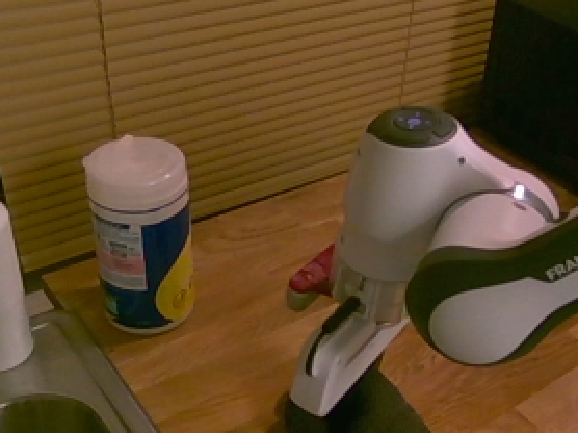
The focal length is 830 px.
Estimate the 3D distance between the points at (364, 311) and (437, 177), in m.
0.145
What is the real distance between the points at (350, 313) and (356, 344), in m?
0.028
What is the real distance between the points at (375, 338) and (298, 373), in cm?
8.3
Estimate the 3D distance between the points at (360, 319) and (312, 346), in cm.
5.9
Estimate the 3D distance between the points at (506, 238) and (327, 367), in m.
0.196
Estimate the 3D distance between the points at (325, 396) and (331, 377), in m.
0.021
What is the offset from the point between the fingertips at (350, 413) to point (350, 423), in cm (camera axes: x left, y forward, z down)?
0.0, -2.1, 0.5
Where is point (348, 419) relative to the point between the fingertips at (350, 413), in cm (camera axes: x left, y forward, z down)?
0.2, -2.4, 0.0
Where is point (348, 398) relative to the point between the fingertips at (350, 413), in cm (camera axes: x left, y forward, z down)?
0.1, -4.9, -2.6
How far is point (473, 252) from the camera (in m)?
0.579
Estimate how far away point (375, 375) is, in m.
0.825
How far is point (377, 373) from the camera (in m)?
0.828
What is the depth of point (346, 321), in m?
0.697
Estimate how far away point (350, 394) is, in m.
0.795
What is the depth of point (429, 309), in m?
0.584
